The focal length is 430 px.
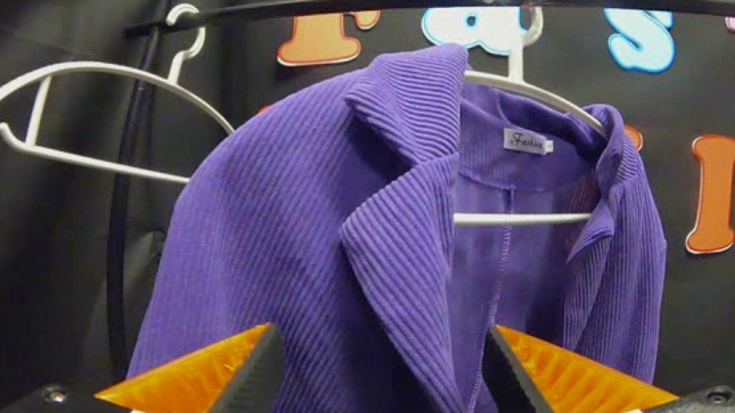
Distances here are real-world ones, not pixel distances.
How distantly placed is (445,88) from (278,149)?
0.279ft

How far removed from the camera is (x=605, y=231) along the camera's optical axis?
0.237 meters

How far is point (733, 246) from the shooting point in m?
0.665

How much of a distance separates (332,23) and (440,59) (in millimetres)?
700

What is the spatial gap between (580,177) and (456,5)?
0.174 m

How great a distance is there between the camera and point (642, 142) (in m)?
0.737

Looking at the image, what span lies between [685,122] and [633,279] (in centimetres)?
69.6

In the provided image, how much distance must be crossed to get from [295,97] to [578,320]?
0.244 m

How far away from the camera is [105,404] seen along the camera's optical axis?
0.275ft

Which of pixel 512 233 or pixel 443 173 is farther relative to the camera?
pixel 512 233

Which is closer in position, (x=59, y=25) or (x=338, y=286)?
(x=338, y=286)

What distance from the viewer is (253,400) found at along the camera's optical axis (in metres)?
0.118

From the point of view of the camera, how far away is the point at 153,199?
87.8 cm

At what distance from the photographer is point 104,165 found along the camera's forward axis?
297 millimetres

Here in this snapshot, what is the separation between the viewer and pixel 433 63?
0.200m

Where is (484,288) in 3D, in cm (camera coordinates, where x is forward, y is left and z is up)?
(27.2, -7.6, -6.5)

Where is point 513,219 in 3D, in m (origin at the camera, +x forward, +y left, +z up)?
(0.262, -0.093, -0.012)

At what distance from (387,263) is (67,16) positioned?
0.788 m

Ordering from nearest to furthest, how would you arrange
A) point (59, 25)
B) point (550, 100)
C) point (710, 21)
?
point (550, 100), point (59, 25), point (710, 21)

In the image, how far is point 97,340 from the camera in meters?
0.718

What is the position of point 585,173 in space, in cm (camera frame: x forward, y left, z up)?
(29.7, -16.8, 2.4)

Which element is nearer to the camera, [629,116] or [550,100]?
[550,100]

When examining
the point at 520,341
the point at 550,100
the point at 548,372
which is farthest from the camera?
the point at 550,100
